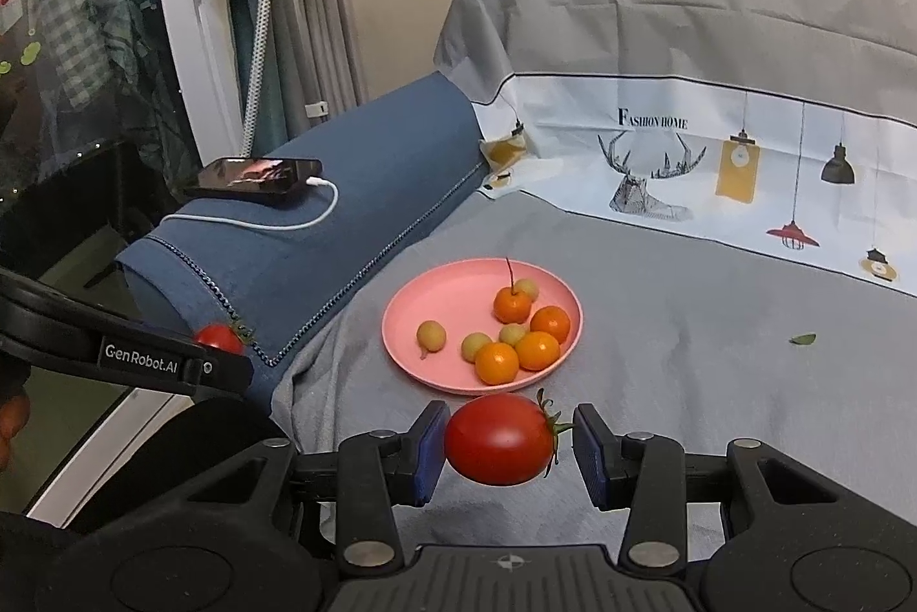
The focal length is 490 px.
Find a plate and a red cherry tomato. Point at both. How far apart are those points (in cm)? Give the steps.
Plate: pixel (453, 294), depth ~ 52.9 cm
Red cherry tomato: pixel (497, 437), depth ~ 12.7 cm
Offset across the image ~ 7.5 cm
Depth offset = 52.9 - 12.7 = 40.2 cm
Distance = sqrt(offset across the image**2 + depth offset**2) = sqrt(7.5**2 + 40.2**2) = 40.9 cm
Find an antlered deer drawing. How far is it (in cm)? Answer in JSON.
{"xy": [630, 198], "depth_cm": 69.4}
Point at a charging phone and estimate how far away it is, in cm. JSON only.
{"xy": [274, 183], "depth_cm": 42.8}
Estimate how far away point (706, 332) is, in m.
0.47
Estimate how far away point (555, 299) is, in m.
0.50
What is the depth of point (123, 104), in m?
1.16
